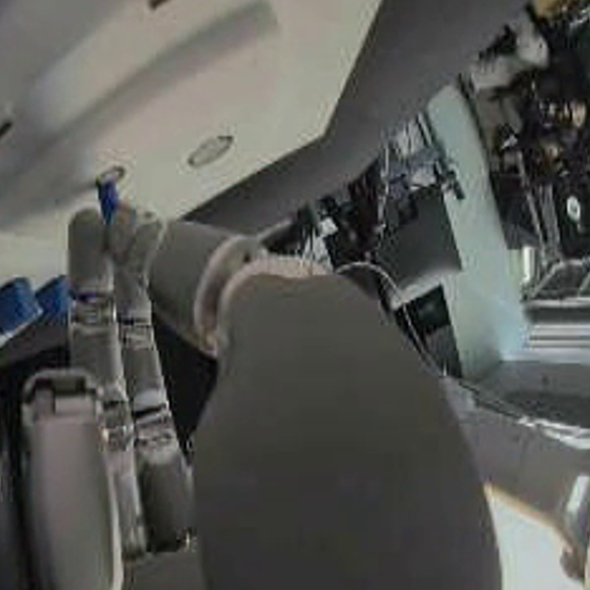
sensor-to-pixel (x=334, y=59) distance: 15.0 centimetres
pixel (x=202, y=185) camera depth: 19.7 centimetres
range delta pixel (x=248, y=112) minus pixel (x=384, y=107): -13.9 centimetres
